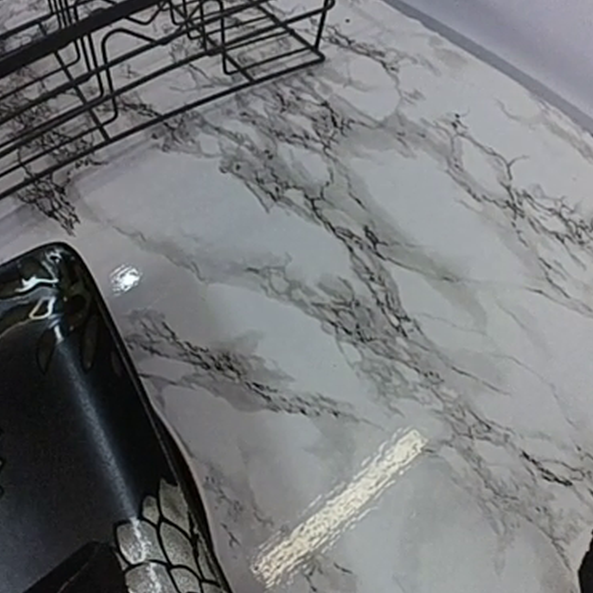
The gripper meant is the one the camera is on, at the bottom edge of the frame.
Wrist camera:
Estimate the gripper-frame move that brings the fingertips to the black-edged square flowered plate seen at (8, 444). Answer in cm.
Shift 14.5 cm left, 5.8 cm down and 9.1 cm forward.
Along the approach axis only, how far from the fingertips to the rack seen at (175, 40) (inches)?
Estimated 15.4 in.
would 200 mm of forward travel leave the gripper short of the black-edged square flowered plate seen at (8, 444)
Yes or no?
No
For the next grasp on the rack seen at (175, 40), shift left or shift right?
Pretty sure it's left.
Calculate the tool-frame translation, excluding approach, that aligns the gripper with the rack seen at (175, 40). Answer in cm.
Aligning the claw with the rack seen at (175, 40) in the gripper's frame takes 13.7 cm left and 9.4 cm up.
